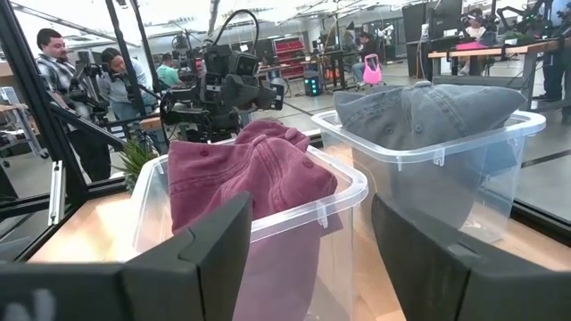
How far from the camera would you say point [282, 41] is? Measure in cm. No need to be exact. I'd say 490 cm.
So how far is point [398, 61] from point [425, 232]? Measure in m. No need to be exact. Looks like 5.42 m.
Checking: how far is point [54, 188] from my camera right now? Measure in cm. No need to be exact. Maybe 63 cm.
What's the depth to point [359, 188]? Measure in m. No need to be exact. 0.21 m from the camera.
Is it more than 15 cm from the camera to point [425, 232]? No
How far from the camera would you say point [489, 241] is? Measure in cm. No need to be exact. Maybe 33 cm.
